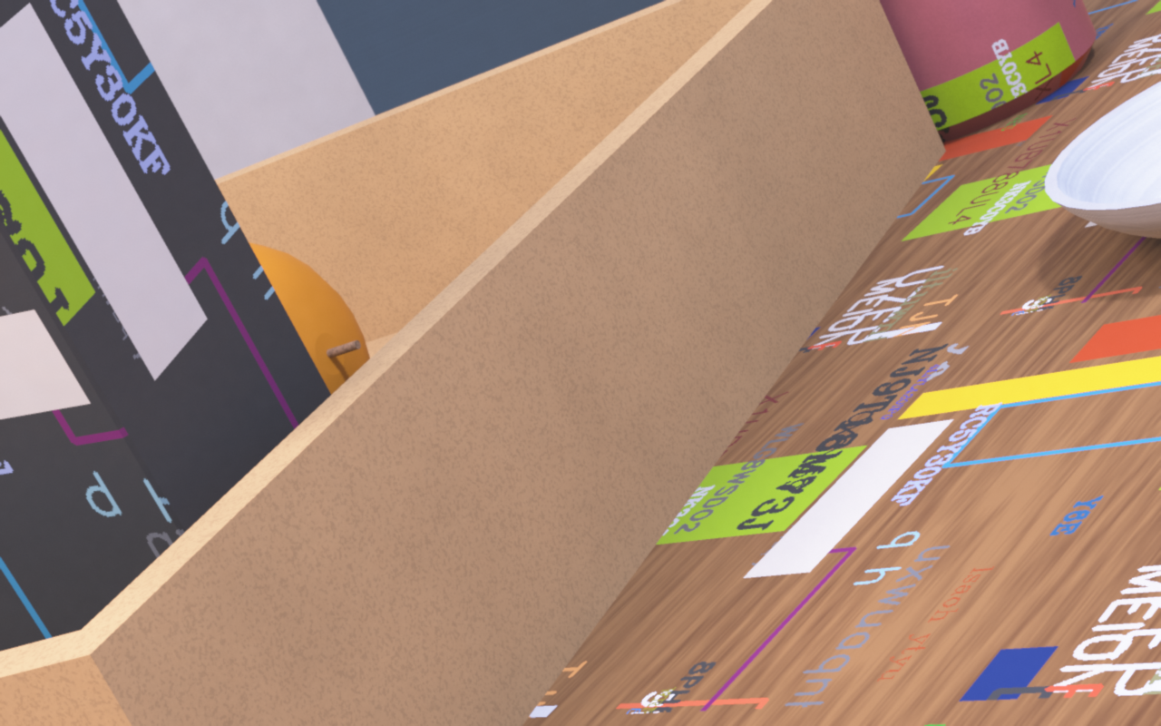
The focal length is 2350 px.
The distance from the camera to the surface at <334, 381> is 644 mm.
The camera is separated from the surface at <154, 510> by 448 mm.
Seen from the camera, the surface at <329, 293> lies at a depth of 659 mm.
